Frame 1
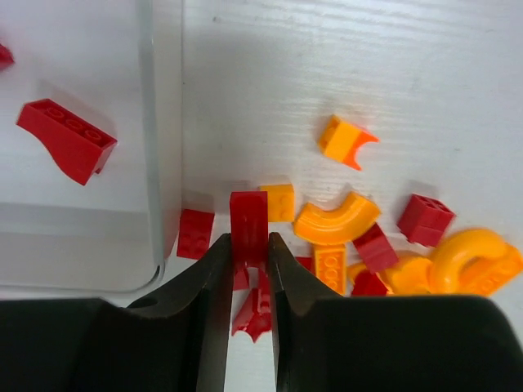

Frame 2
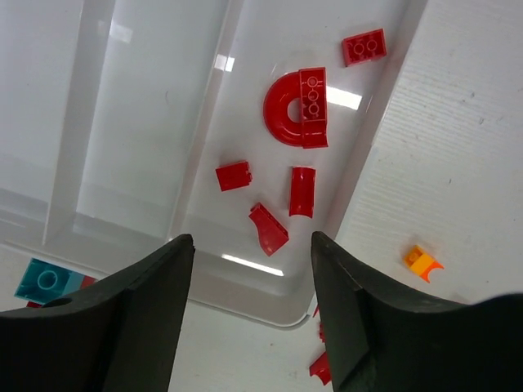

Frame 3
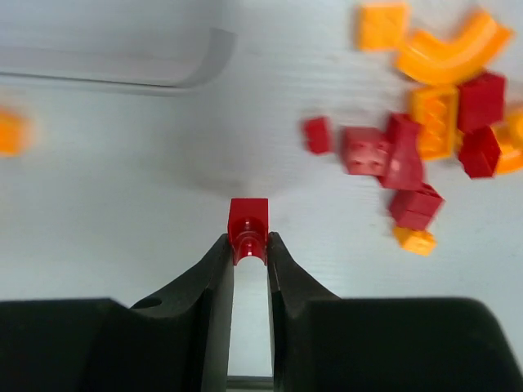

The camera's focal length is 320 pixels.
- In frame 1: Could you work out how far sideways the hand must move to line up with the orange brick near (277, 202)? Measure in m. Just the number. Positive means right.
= 0.012
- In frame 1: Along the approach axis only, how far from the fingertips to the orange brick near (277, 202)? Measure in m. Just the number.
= 0.017
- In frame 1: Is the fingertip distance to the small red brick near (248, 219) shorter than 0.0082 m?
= no
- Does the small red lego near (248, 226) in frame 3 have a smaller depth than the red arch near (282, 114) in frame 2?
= yes
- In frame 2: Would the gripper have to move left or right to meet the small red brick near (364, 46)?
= right
